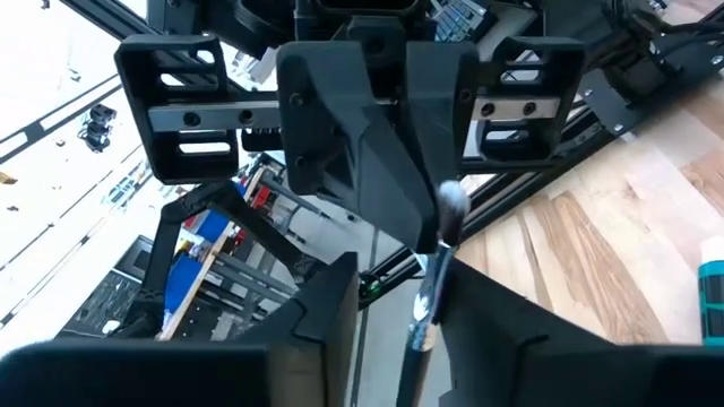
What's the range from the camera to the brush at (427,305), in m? Around 0.095 m.
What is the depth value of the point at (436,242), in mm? Close to 89 mm.
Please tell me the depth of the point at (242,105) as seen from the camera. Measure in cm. About 14.3 cm.
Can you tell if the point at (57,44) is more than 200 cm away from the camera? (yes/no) yes
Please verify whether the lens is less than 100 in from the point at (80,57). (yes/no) no
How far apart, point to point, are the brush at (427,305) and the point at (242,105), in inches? The distance is about 4.1 in.
